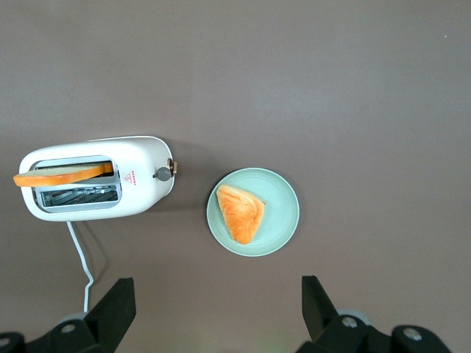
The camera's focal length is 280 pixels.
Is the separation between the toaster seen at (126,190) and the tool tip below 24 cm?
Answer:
no
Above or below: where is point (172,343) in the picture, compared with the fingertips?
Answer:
below
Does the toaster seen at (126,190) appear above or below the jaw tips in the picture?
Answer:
above
